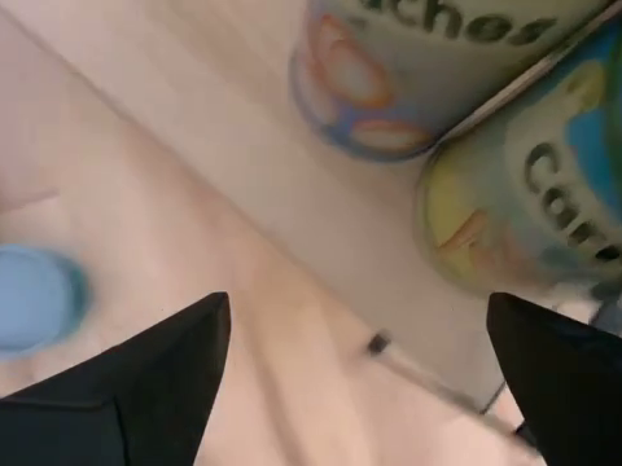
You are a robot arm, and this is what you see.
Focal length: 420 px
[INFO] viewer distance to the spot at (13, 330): 24.5 cm
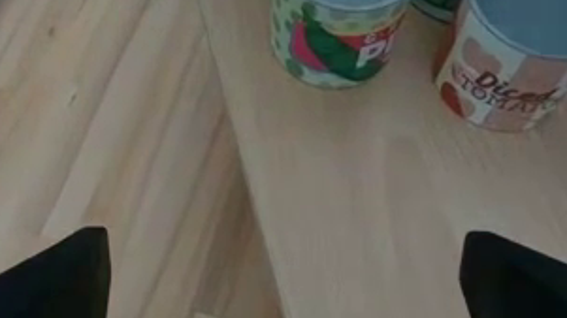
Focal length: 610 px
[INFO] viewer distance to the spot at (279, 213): 26.9 cm
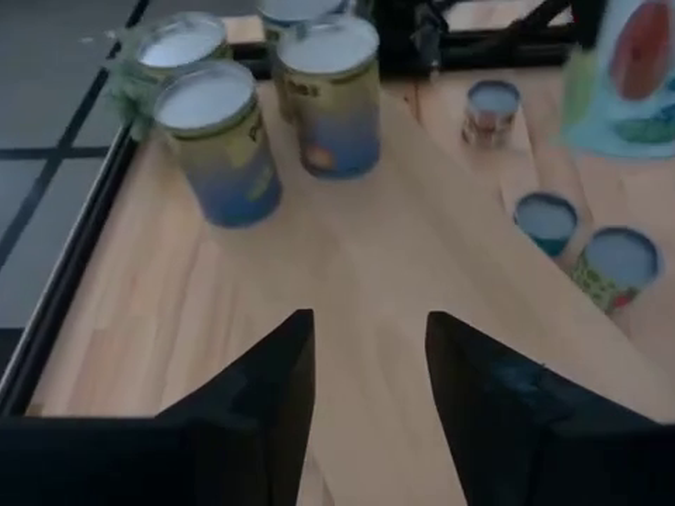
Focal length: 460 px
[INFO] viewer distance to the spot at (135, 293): 50.4 cm
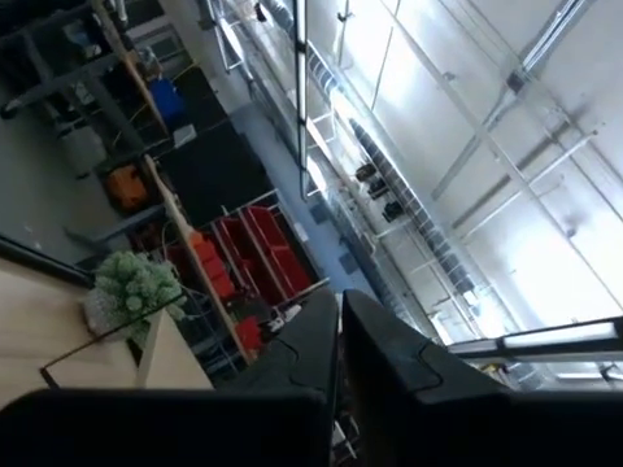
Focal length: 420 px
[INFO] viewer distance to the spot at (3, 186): 269.6 cm
